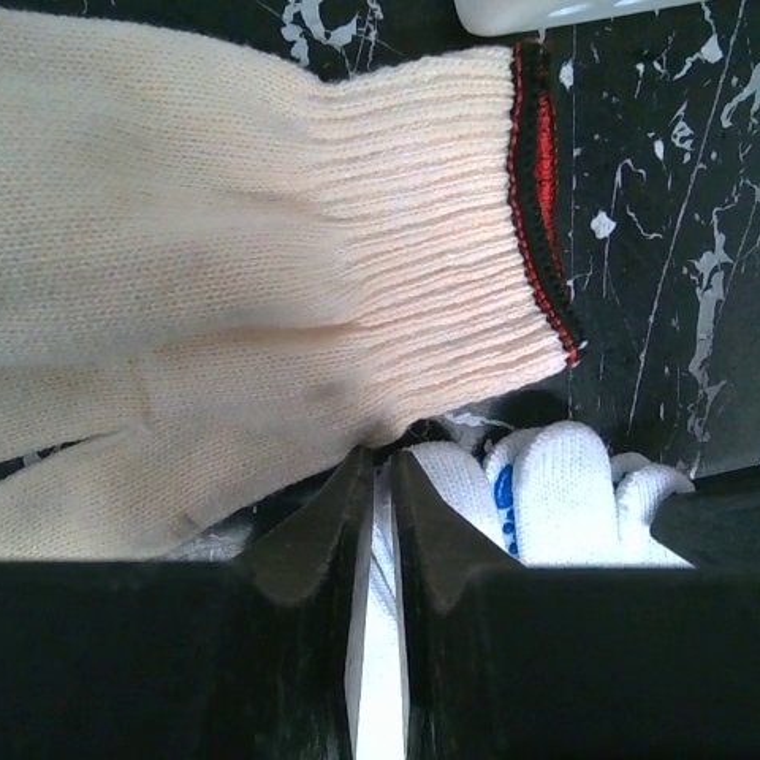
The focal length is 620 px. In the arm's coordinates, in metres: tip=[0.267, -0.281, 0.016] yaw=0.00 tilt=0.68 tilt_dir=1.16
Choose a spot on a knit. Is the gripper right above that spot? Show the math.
Knit: at (186, 257)
Going straight down, the gripper lands at: (377, 459)
Error right in the image ≈ -0.041 m
Error up in the image ≈ 0.050 m
Image right, in the arm's axes = (cos(yaw), sin(yaw)) = (cos(0.00), sin(0.00)) = (1.000, 0.000)
Image up, in the arm's axes = (-sin(yaw), cos(yaw)) = (0.000, 1.000)
Move = error right · image right + error up · image up = -0.041 · (1.000, 0.000) + 0.050 · (0.000, 1.000) = (-0.041, 0.050) m
New position = tip + move = (0.267, -0.281) + (-0.041, 0.050) = (0.226, -0.231) m
Distance to move = √((-0.041)² + 0.050²) = 0.065 m
Lined up (within 0.02 m)? 0.065 ≥ 0.02, so no
